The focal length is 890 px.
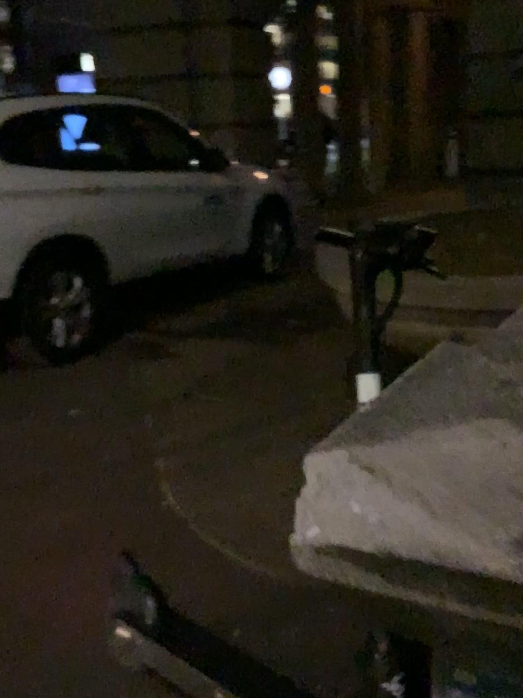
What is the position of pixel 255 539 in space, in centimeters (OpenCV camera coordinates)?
(-2, 62, 294)

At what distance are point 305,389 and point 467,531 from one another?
373 centimetres

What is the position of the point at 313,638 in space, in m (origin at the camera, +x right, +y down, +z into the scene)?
(0.14, 0.77, 2.37)

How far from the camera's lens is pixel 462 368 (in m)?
1.02

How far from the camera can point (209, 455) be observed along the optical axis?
3.64 meters

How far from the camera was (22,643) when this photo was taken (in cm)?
240

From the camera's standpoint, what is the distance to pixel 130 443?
3.82 metres

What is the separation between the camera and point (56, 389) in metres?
4.60

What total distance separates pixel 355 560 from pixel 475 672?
5.5 inches

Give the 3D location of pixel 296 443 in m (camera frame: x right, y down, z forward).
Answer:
(0.15, 0.39, 3.70)

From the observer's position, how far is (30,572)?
276 cm

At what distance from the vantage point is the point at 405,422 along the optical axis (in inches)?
33.5

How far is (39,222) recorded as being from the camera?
4.98 metres

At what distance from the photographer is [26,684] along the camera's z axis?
2.22 m
